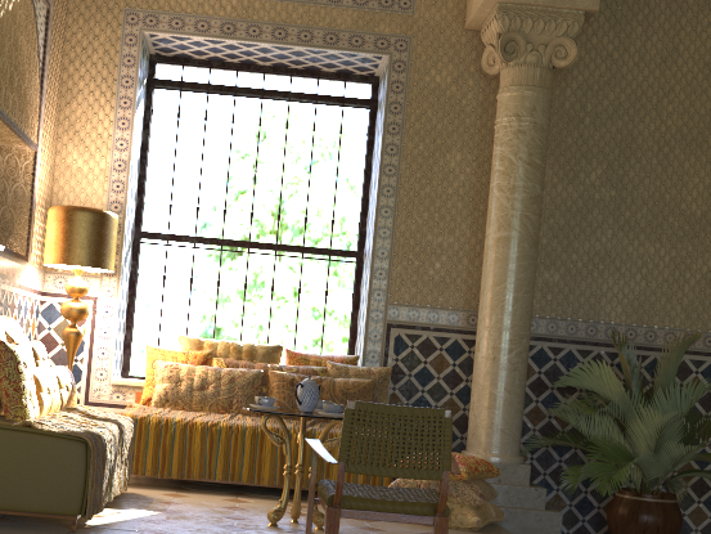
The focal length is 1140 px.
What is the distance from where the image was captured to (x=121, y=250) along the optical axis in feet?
42.0

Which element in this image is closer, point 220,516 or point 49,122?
point 220,516

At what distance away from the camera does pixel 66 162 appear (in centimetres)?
1283

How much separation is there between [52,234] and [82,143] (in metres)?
1.56

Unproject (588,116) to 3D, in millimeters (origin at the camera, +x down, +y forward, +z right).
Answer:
(-1698, 13418, 2645)

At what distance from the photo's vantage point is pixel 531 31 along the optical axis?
1241 cm

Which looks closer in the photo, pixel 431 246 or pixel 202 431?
pixel 202 431

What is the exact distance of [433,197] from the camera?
519 inches

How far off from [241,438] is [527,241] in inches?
146

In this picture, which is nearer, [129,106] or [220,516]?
[220,516]

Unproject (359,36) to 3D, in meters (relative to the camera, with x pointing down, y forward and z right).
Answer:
(-2.60, 13.25, 0.03)

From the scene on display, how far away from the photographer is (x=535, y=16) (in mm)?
12372

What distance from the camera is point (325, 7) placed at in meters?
13.2

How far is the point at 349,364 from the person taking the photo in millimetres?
12765

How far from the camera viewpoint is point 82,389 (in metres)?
12.6

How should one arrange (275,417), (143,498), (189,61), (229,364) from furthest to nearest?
(189,61), (229,364), (143,498), (275,417)

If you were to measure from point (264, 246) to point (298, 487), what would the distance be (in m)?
4.75

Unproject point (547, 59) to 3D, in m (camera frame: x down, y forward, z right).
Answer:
(-2.18, 12.50, 2.02)

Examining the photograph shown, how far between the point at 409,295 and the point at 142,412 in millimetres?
3395

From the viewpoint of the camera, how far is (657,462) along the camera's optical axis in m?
11.1

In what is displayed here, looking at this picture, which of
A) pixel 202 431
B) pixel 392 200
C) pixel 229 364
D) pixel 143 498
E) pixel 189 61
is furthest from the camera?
pixel 189 61

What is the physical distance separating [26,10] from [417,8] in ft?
15.0

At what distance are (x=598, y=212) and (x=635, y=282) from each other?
904 mm
